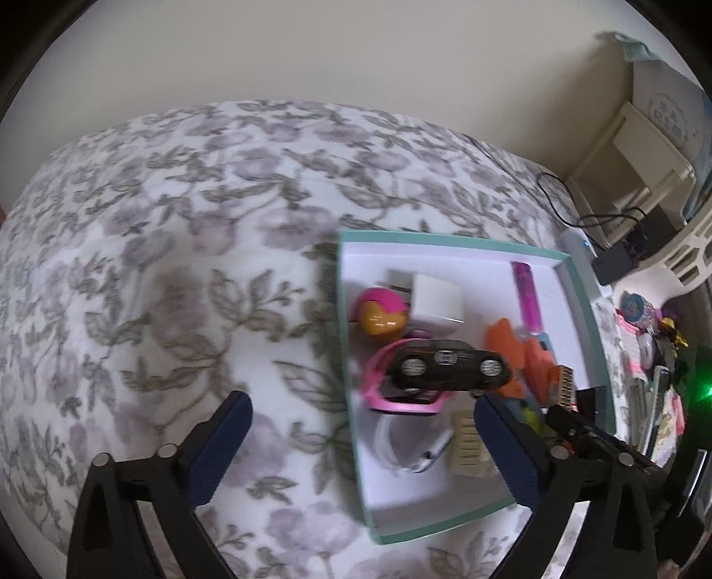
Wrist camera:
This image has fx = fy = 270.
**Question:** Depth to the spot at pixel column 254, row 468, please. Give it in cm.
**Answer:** 15.9

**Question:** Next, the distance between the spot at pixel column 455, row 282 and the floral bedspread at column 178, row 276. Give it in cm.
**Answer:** 25.4

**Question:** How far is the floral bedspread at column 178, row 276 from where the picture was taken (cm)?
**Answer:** 20.1

